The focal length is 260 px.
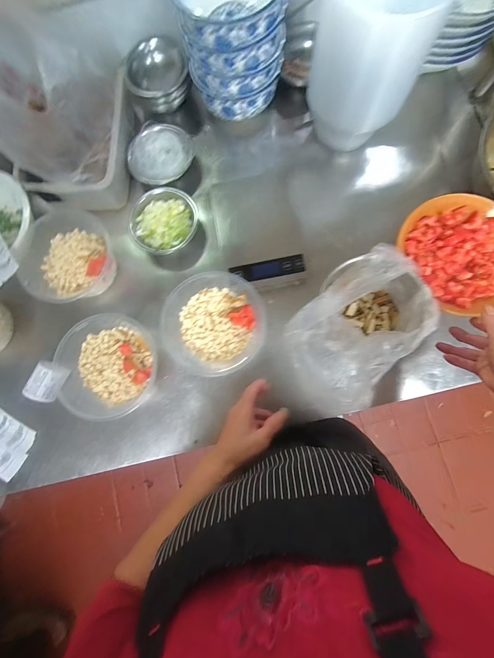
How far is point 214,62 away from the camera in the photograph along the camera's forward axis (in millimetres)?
425

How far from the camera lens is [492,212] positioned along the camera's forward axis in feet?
1.40

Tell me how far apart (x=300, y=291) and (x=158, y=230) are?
29.1 centimetres

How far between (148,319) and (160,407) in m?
0.17

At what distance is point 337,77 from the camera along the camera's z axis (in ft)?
1.36

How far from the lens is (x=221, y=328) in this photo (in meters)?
0.45

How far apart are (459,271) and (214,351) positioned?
1.435 feet

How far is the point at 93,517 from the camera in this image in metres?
1.19

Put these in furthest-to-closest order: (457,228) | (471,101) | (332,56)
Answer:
(471,101) > (457,228) > (332,56)

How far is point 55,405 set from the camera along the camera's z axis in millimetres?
469

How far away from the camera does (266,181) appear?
59.0 centimetres

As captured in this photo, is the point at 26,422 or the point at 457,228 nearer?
the point at 457,228

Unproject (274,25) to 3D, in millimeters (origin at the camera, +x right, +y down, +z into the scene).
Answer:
(44, -478, 406)

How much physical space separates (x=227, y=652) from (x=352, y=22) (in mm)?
674

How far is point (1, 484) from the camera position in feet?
1.52

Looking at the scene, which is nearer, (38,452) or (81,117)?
(81,117)

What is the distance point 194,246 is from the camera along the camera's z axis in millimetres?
534

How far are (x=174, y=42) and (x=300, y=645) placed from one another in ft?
2.67

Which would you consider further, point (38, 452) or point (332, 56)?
point (38, 452)

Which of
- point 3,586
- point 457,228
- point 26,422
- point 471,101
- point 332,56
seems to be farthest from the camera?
point 3,586

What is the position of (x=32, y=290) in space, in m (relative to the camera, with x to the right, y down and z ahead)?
(-0.385, -0.069, 0.463)

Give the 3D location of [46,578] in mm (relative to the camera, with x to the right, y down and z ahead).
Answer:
(-939, 1166, 1206)

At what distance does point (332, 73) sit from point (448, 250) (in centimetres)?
34.2
